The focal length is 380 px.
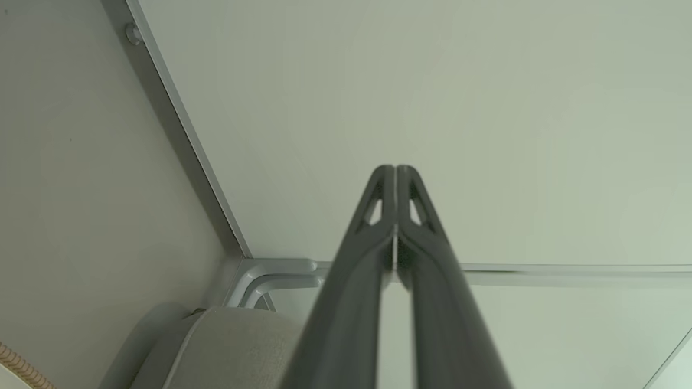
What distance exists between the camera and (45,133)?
51.8 centimetres

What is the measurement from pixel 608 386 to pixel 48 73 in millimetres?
1457

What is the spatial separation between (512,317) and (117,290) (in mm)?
841

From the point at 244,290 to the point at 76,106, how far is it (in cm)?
55.1

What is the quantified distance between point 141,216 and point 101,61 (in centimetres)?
26.5

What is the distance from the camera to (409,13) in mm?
500

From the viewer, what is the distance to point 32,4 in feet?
1.585

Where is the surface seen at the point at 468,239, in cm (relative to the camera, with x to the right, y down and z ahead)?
(25.7, 9.4, 77.5)

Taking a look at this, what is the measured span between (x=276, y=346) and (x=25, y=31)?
1.926 feet

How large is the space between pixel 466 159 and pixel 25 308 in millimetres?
664

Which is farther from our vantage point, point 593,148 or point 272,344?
point 272,344

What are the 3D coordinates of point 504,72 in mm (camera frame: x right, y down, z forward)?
(238, -183, 526)

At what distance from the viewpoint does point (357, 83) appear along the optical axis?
1.929 feet

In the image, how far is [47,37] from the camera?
0.508 m

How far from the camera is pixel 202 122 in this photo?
0.692 metres

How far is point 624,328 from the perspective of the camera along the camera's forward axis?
2.808 feet

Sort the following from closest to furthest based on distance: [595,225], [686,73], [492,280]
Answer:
[686,73] < [595,225] < [492,280]

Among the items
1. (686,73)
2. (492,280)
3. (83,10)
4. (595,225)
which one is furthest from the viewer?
(492,280)

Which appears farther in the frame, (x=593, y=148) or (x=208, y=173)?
(x=208, y=173)

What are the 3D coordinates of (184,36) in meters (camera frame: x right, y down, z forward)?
(-0.254, -0.249, 0.586)

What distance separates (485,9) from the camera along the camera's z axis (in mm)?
473

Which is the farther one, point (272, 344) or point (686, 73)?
point (272, 344)

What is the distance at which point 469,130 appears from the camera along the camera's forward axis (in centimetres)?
60.5
